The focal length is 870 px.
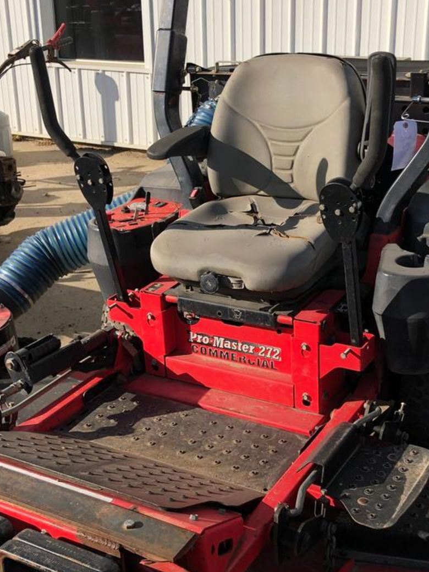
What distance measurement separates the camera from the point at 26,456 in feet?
7.78

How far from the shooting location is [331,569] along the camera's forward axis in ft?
7.70

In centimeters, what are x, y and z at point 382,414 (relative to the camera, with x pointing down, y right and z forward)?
(41, 53, 272)

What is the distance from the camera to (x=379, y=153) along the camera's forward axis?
8.35 ft

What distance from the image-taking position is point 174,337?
3.10 metres

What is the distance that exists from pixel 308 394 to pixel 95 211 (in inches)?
36.9

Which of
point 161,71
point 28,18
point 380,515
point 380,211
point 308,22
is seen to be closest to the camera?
point 380,515

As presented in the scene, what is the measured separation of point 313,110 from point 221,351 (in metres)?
0.91

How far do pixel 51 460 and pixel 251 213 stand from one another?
3.92 feet

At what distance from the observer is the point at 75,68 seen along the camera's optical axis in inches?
339

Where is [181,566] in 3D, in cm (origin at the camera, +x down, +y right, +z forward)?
(64, -8, 196)

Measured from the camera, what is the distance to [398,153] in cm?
294

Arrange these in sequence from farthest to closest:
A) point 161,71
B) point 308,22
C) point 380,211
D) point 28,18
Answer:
1. point 28,18
2. point 308,22
3. point 161,71
4. point 380,211

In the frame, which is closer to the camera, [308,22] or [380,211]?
[380,211]

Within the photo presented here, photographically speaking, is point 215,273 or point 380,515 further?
point 215,273

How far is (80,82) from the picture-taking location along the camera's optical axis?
8612 millimetres

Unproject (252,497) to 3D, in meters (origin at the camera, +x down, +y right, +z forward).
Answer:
(0.56, 0.10, 2.28)

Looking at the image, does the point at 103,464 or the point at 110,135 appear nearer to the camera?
the point at 103,464

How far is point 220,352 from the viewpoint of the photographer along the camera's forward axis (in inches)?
119

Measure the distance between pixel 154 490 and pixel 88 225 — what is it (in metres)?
1.74

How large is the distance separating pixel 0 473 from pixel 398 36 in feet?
17.9

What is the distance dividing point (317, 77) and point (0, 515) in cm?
183

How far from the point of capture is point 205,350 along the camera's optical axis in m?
3.07
